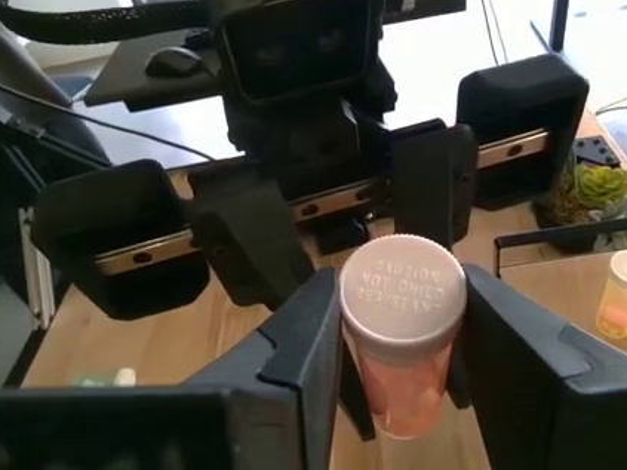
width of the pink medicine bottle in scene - 2.0 cm.
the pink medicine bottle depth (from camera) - 9.7 cm.
